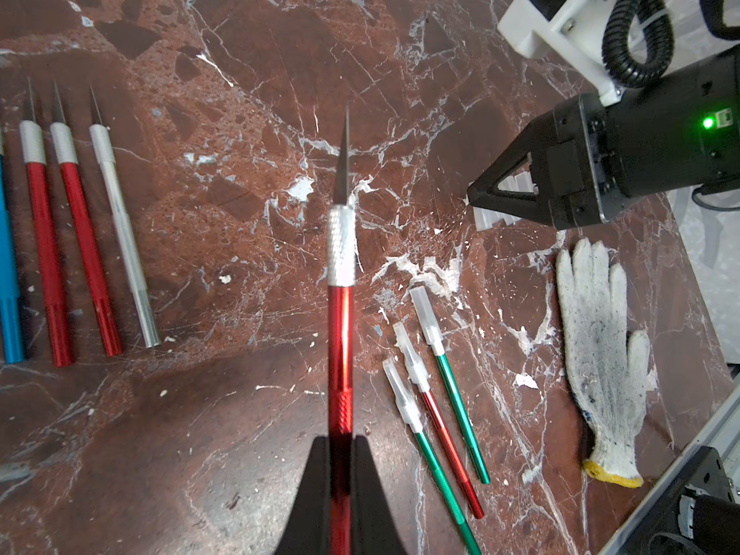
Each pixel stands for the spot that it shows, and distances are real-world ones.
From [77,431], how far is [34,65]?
178mm

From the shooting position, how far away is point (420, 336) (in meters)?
0.240

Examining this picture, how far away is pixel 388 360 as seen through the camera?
0.215 meters

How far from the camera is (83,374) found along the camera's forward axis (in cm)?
13.7

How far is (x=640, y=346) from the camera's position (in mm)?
377

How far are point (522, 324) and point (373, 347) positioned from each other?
15.7cm

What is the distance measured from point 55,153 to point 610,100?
298 mm

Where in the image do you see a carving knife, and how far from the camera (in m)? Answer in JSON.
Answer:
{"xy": [340, 336], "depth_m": 0.084}

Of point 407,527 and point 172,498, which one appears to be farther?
point 407,527

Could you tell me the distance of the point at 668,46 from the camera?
0.175m

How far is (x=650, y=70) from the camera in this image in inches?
6.84

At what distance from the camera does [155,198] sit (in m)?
0.165

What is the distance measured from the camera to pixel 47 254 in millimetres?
132

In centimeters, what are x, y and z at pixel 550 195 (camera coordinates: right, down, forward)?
(11.3, -4.9, 21.0)

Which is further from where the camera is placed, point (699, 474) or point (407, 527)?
point (699, 474)

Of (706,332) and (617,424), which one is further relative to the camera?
(706,332)

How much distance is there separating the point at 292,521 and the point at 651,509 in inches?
17.05

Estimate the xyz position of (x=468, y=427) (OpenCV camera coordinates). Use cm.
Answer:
(7.1, 10.3, 23.7)
